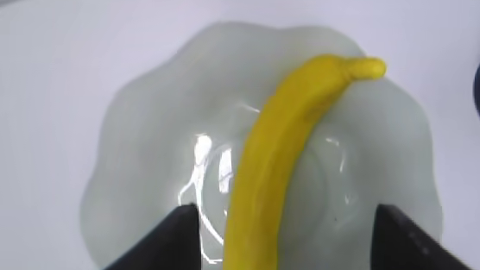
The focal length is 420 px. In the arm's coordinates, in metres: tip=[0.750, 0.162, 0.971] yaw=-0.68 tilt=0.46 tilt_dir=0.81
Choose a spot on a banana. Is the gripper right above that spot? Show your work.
Banana: at (272, 188)
Where the gripper would land: (271, 189)
Gap right in the image ≈ 0.002 m
Gap up in the image ≈ 0.001 m
Image right, in the arm's axes = (cos(yaw), sin(yaw)) = (cos(-0.68), sin(-0.68)) = (0.778, -0.629)
Image up, in the arm's axes = (-sin(yaw), cos(yaw)) = (0.629, 0.778)
Move = gap right × image right + gap up × image up = 0.002 × (0.778, -0.629) + 0.001 × (0.629, 0.778) = (0.002, 0.000) m
New position = tip + move = (0.750, 0.162) + (0.002, 0.000) = (0.752, 0.162) m
Length of the move = √(0.002² + 0.000²) = 0.002 m
Lined up (within 0.02 m)? 0.002 < 0.02, so yes
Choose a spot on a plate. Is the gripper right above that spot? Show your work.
Plate: at (146, 147)
Where the gripper would land: (271, 189)
Gap right in the image ≈ -0.083 m
Gap up in the image ≈ 0.028 m
Image right, in the arm's axes = (cos(yaw), sin(yaw)) = (cos(-0.68), sin(-0.68)) = (0.778, -0.629)
Image up, in the arm's axes = (-sin(yaw), cos(yaw)) = (0.629, 0.778)
Move = gap right × image right + gap up × image up = -0.083 × (0.778, -0.629) + 0.028 × (0.629, 0.778) = (-0.047, 0.074) m
New position = tip + move = (0.750, 0.162) + (-0.047, 0.074) = (0.703, 0.236) m
Length of the move = √((-0.047)² + 0.074²) = 0.088 m
Lined up (within 0.02 m)? 0.088 ≥ 0.02, so no
